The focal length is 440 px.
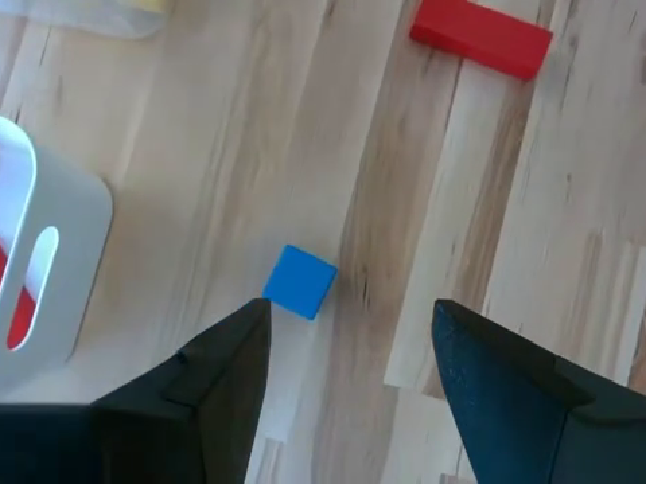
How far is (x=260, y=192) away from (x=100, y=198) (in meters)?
0.09

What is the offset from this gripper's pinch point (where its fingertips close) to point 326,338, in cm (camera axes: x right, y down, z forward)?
(-0.7, 3.6, 14.2)

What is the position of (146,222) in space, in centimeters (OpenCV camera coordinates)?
(-10.6, -1.2, 26.0)

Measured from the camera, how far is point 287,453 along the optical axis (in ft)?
0.81

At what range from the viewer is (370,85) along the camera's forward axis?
0.858 feet

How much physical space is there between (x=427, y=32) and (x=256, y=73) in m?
0.10

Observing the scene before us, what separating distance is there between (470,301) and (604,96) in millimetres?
146

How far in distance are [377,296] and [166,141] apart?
15.7 centimetres

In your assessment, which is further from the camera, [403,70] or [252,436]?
[403,70]

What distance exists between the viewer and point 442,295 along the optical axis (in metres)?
0.25

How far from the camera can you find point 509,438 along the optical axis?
2.93 inches

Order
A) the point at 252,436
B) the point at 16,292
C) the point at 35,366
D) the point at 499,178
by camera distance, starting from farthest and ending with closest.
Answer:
the point at 499,178 > the point at 35,366 > the point at 16,292 > the point at 252,436

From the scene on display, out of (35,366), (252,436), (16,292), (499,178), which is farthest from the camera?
(499,178)

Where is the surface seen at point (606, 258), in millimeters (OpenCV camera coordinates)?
(163, 10, 250)

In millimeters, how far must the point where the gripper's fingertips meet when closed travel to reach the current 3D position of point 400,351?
151

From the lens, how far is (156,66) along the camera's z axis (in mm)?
266

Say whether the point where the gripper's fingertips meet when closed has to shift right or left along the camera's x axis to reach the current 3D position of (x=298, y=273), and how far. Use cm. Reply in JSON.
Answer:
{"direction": "left", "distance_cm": 2.2}

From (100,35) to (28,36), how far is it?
4.6 cm

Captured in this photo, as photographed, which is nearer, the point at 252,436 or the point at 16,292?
the point at 252,436

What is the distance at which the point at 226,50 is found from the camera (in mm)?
266

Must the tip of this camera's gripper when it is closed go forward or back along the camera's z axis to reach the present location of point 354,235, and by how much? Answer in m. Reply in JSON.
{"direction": "forward", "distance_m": 0.146}

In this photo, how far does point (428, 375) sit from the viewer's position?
248mm

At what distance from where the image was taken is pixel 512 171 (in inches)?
10.05

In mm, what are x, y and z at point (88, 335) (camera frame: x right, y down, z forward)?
(-140, 56, 256)

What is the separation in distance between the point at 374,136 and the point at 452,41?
0.226ft

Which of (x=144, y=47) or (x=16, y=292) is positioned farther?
(x=144, y=47)

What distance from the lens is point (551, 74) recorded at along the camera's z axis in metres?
0.26
